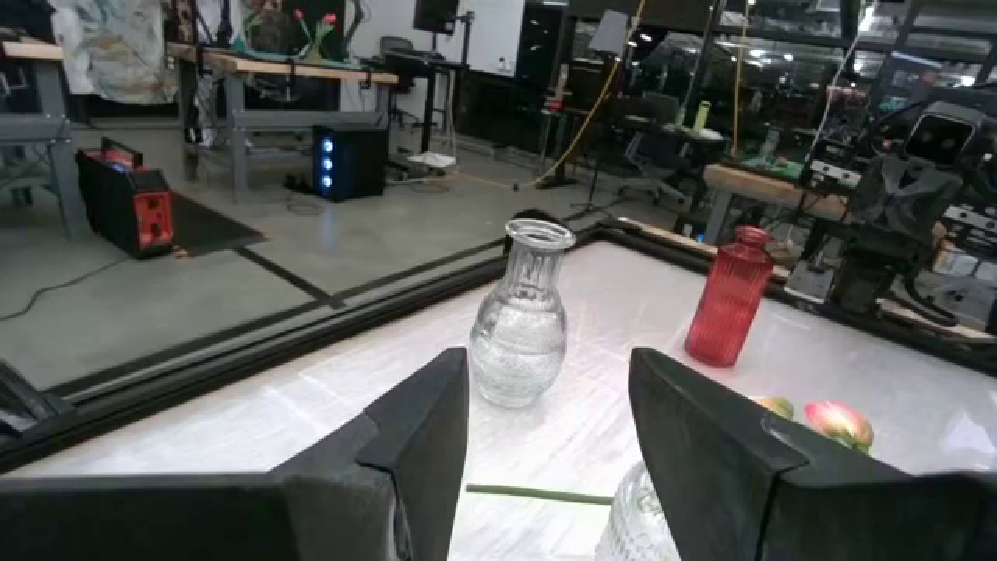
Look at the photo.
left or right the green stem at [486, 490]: Left
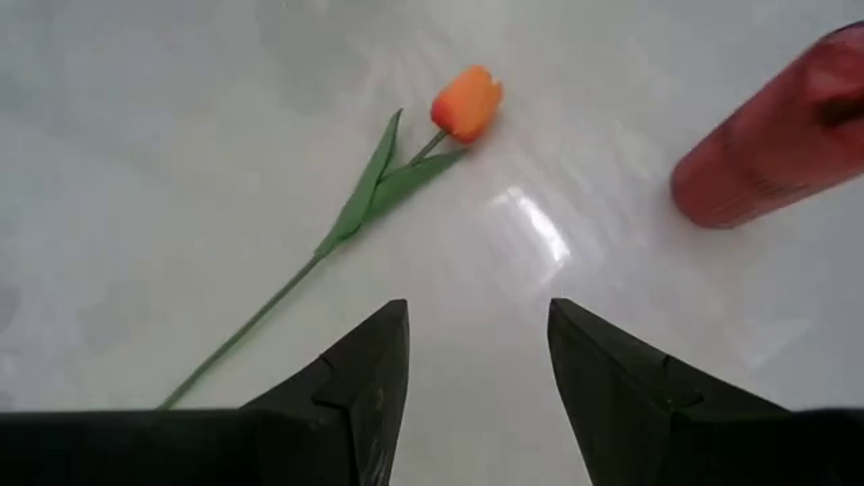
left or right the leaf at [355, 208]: Left
